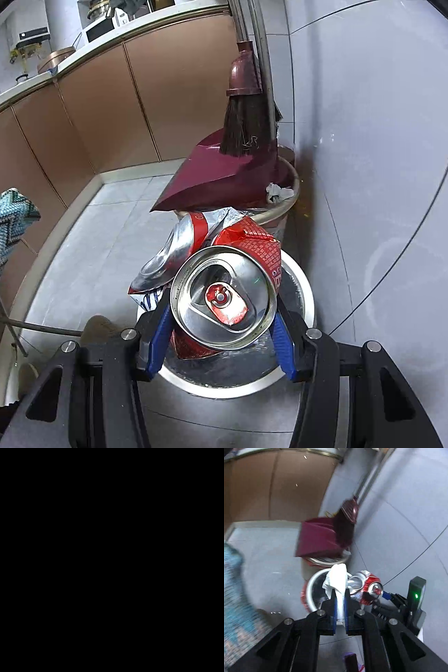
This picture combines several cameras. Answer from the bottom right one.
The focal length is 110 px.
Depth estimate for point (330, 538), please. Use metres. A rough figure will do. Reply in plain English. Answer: Point (330, 538) sits 0.53 metres from the camera.
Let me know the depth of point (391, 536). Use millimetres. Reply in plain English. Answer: The distance from the camera to point (391, 536) is 362 millimetres.
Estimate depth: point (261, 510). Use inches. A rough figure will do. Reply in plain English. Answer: The distance from the camera to point (261, 510) is 27 inches.
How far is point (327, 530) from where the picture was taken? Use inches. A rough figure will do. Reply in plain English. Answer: Point (327, 530) is at a depth of 22 inches.
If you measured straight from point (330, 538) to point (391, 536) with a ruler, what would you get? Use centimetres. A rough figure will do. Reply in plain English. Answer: distance from point (330, 538) to point (391, 536) is roughly 30 centimetres
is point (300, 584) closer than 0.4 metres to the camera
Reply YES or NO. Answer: NO
